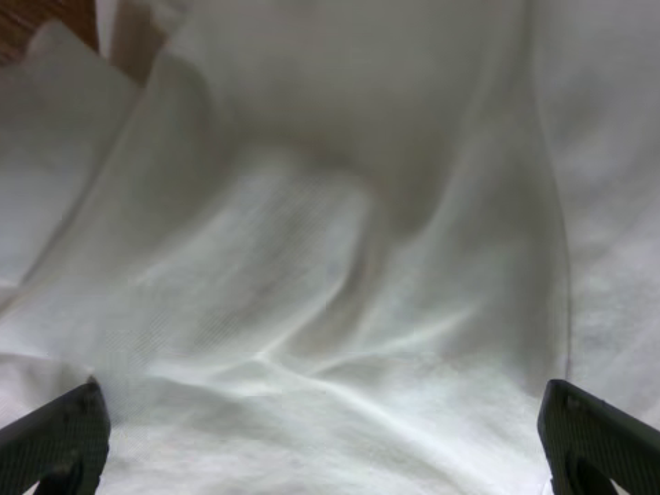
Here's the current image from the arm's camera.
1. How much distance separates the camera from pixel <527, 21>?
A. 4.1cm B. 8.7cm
B.
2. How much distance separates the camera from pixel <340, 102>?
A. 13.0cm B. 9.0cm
B.
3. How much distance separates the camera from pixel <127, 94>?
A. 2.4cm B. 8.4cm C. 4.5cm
B.
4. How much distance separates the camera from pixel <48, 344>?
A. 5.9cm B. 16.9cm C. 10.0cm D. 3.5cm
C.
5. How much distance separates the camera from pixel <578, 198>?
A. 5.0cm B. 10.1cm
B.
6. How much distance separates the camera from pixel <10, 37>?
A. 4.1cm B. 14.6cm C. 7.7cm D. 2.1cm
C.
